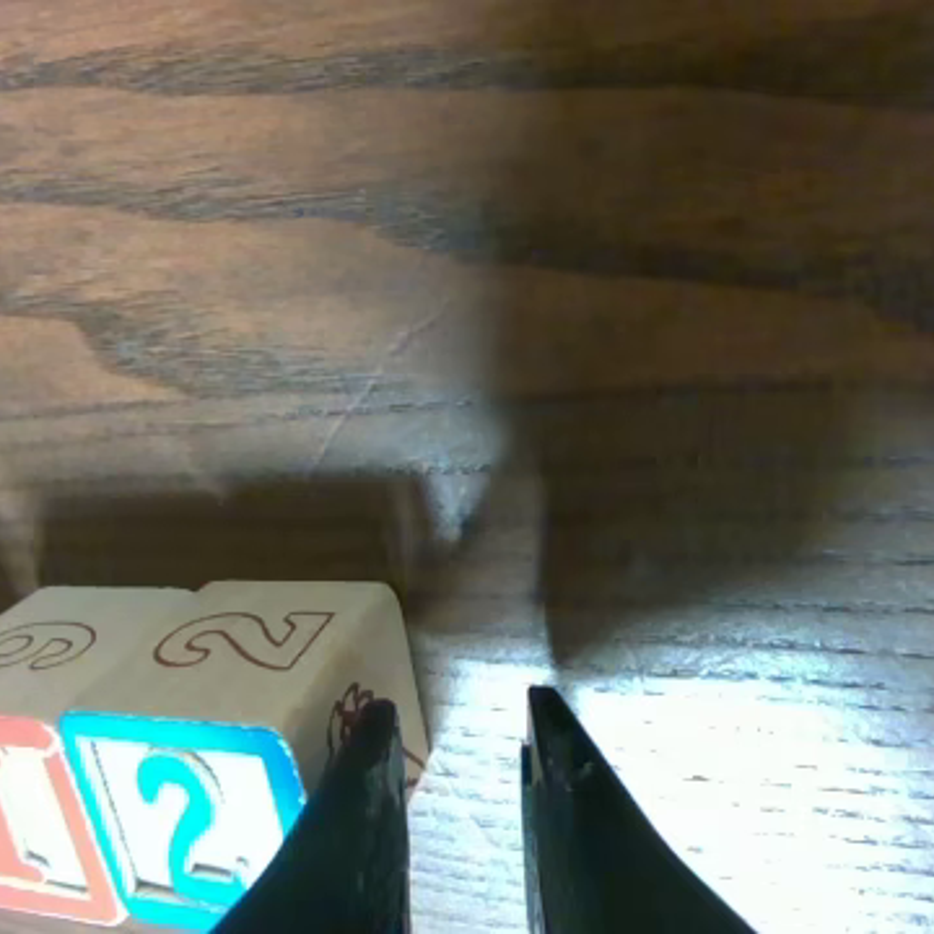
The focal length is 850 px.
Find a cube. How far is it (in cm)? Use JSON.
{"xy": [203, 738], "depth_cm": 8.5}
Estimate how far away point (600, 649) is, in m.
0.101
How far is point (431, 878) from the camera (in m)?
0.123
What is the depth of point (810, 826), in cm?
10.1
